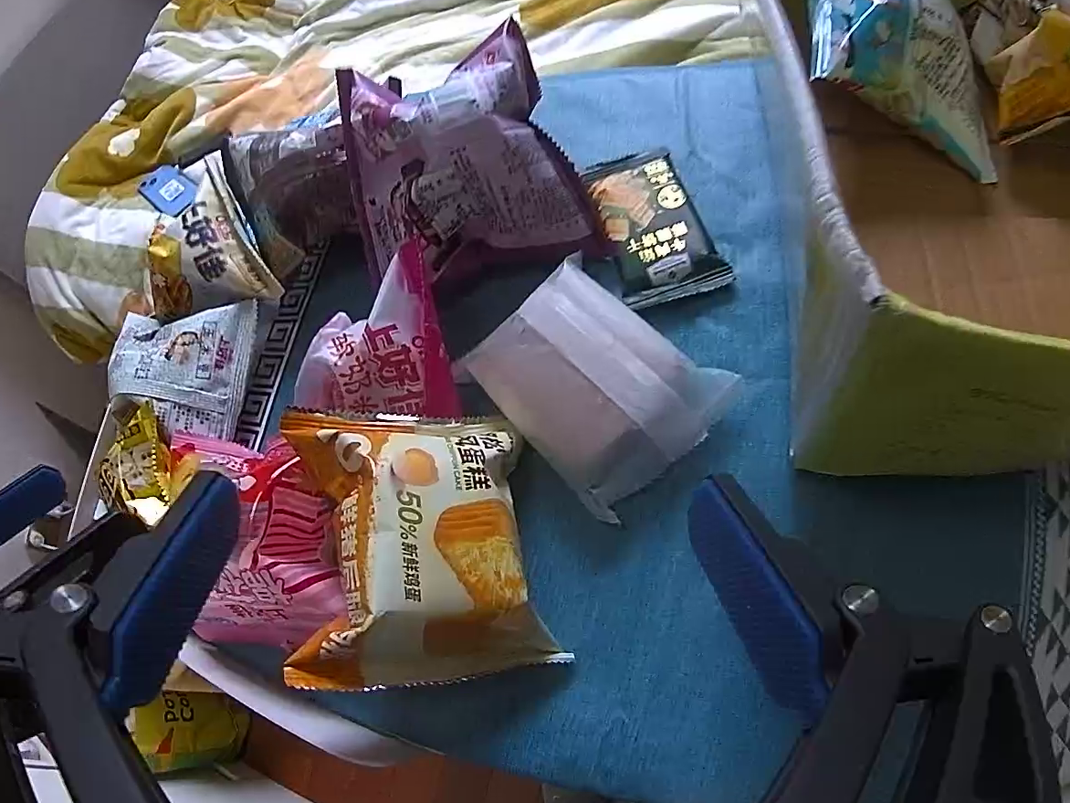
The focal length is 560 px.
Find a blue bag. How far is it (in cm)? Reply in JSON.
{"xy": [897, 57], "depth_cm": 17.0}
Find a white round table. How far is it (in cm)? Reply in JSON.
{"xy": [295, 714], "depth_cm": 19.7}
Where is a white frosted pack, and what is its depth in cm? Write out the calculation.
Position in the image: (596, 395)
Edges: (532, 446), (655, 330)
Span in the image = sqrt((655 - 532)^2 + (446 - 330)^2) = 169 px
True span: about 6.4 cm
Depth = focal length * true span / span in the image = 560 * 6.4 / 169 = 21.2 cm
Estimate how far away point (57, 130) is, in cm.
91.4
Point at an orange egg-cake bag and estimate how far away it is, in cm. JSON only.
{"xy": [450, 550], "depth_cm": 16.5}
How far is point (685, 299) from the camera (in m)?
0.228
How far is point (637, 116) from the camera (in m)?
0.290
